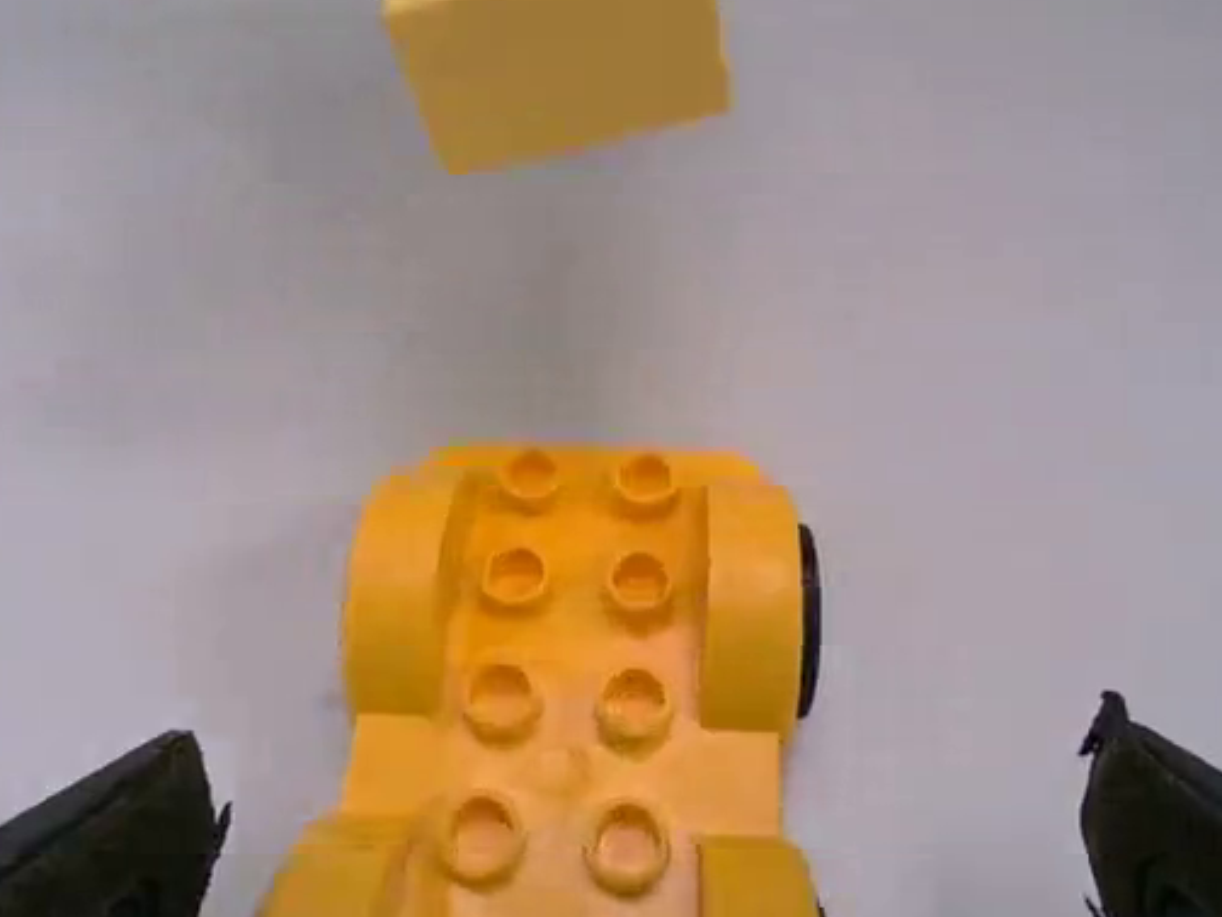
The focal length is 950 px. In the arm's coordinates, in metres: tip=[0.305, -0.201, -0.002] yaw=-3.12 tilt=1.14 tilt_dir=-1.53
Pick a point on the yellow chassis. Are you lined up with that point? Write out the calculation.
Yellow chassis: pixel (561, 753)
Going straight down, the gripper lands at: (656, 824)
Gap right in the picture ≈ -0.011 m
Gap up in the picture ≈ 0.007 m
Picture right, in the arm's axes = (cos(yaw), sin(yaw)) = (cos(-3.12), sin(-3.12)) = (-1.000, -0.022)
Picture up, in the arm's axes = (-sin(yaw), cos(yaw)) = (0.022, -1.000)
Move = gap right × picture right + gap up × picture up = -0.011 × (-1.000, -0.022) + 0.007 × (0.022, -1.000) = (0.011, -0.007) m
New position = tip + move = (0.305, -0.201) + (0.011, -0.007) = (0.316, -0.208) m
Length of the move = √(0.011² + (-0.007)²) = 0.013 m
Lined up (within 0.02 m)? 0.013 < 0.02, so yes
